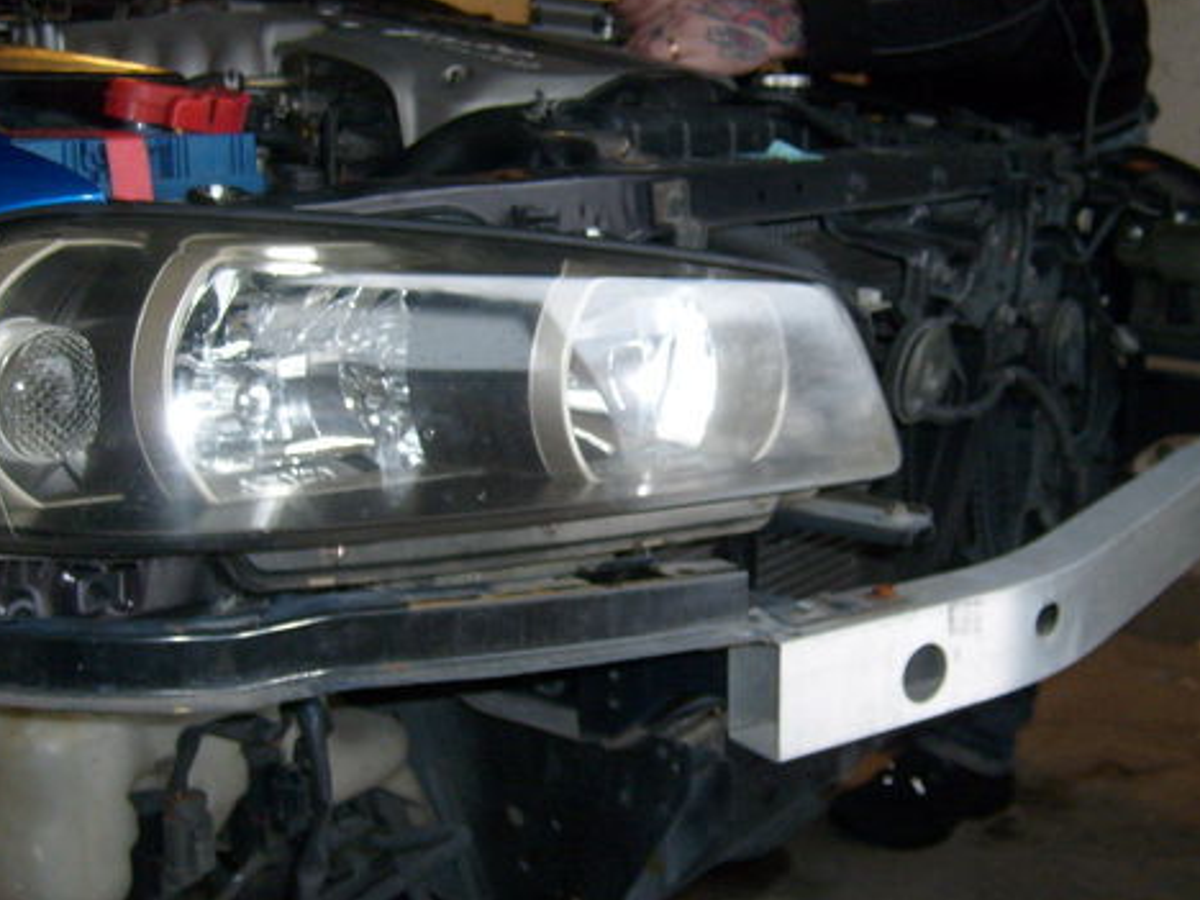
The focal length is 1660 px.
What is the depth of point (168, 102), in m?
1.252
